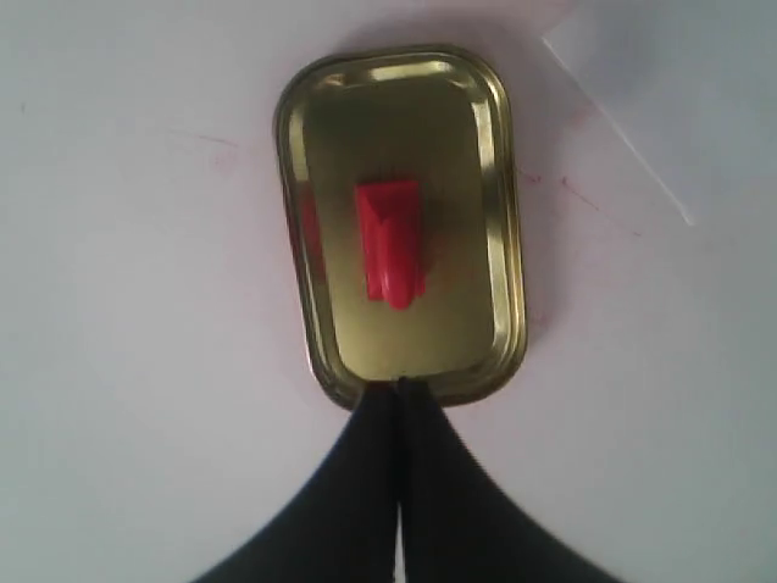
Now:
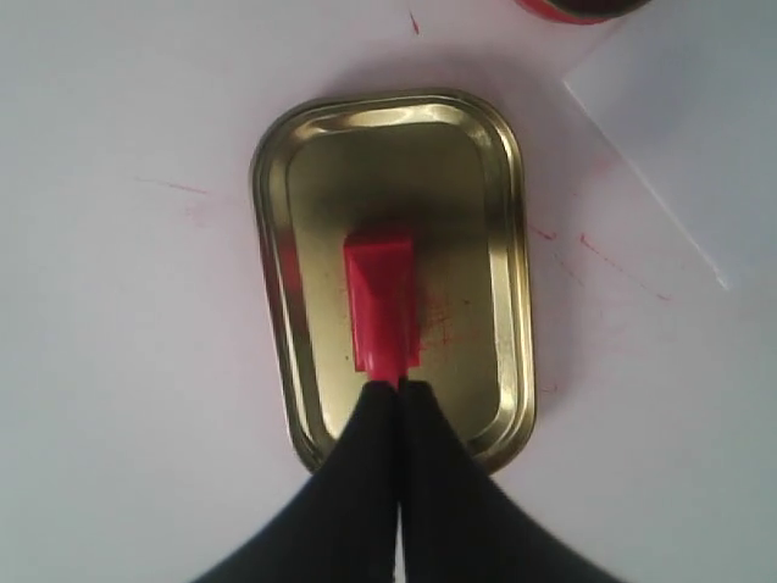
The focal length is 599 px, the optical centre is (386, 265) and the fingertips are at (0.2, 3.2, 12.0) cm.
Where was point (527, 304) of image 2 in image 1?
[517, 243]
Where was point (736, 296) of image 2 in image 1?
[699, 232]
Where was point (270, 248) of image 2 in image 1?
[290, 192]
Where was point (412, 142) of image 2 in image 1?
[414, 95]
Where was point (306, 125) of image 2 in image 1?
[323, 79]
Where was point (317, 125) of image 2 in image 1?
[332, 79]
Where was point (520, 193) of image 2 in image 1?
[508, 140]
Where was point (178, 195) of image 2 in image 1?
[206, 147]
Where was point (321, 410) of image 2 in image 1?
[337, 344]
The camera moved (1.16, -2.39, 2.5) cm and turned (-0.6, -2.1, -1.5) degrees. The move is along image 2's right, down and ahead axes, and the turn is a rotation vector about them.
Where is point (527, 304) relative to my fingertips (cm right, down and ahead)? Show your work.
Same point in image 1: (517, 243)
Lens distortion: small
Without the rotation = (517, 243) rotated by (0.6, 2.1, 1.5) degrees = (541, 240)
Disparity in y = 240 - 304 = -64 px
Pixels from centre = 240 - 265 = -25 px
Depth = (focal length · move down - pixels from centre · move ahead) / disparity = (599 · (-2.39) - (-25) · 2.5) / (-64) = (-1431.61 - (-62.5)) / (-64) = -1369.11 / (-64) = 21.4 cm
Right of the camera = (x - centre x) · depth / focal length = (527 - 386) · 21.4 / 599 = 5.0 cm
Down from the camera = (y - centre y) · depth / focal length = (304 - 265) · 21.4 / 599 = 1.4 cm
From the fingertips = (right, down, depth) - fingertips = (5.0, 1.4, 21.4) - (0.2, 3.2, 12.0) = (4.8, -1.8, 9.4) cm
If I closed now, would that point be between the fingertips? no
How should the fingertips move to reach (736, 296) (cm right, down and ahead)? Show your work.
Same point in image 1: (699, 232)
Lens distortion: small
Without the rotation = (699, 232) rotated by (0.6, 2.1, 1.5) degrees = (729, 234)
Disparity in y = 234 - 296 = -62 px
Pixels from centre = 234 - 265 = -31 px
Depth = (focal length · move down - pixels from centre · move ahead) / disparity = (599 · (-2.39) - (-31) · 2.5) / (-62) = (-1431.61 - (-77.5)) / (-62) = -1354.11 / (-62) = 21.8 cm
Right of the camera ≈ 12.5 cm
Down from the camera ≈ 1.1 cm
From the fingertips = (right, down, depth) - fingertips = (12.5, 1.1, 21.8) - (0.2, 3.2, 12.0) = (12.3, -2.1, 9.8) cm
If I closed now, would that point be between the fingertips? no
